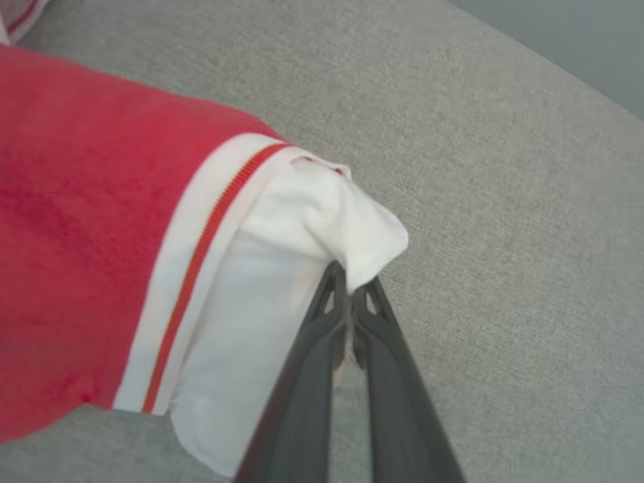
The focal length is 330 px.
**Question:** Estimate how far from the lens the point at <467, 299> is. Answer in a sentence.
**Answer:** The point at <467, 299> lies at roughly 16.7 cm from the camera.

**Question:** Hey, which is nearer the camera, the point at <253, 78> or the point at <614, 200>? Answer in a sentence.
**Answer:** Between the point at <253, 78> and the point at <614, 200>, the one that comes first in depth is the point at <253, 78>.

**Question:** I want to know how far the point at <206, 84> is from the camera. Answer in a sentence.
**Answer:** The distance between the lens and the point at <206, 84> is 15.9 cm.

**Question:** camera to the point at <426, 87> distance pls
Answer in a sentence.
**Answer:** The point at <426, 87> has a depth from the camera of 18.3 cm.

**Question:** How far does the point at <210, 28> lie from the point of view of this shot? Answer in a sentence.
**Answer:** Measured from the camera, the point at <210, 28> is 16.4 cm away.

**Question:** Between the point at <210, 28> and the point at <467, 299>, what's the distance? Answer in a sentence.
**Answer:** distance from the point at <210, 28> to the point at <467, 299> is roughly 18.8 cm

